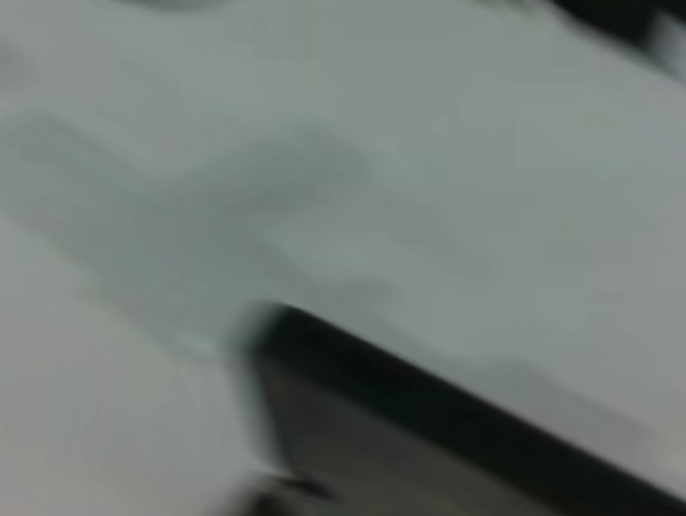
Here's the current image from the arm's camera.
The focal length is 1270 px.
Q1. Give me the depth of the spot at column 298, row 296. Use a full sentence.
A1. The camera sees the spot at column 298, row 296 at a depth of 432 millimeters.

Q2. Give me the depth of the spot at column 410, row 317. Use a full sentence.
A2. The camera sees the spot at column 410, row 317 at a depth of 436 millimeters.

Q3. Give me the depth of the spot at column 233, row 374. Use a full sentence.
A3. The camera sees the spot at column 233, row 374 at a depth of 395 millimeters.

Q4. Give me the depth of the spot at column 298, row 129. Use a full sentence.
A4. The camera sees the spot at column 298, row 129 at a depth of 522 millimeters.

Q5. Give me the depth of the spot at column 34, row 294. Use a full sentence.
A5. The camera sees the spot at column 34, row 294 at a depth of 409 millimeters.

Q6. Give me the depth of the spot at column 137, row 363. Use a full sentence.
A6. The camera sees the spot at column 137, row 363 at a depth of 391 millimeters.

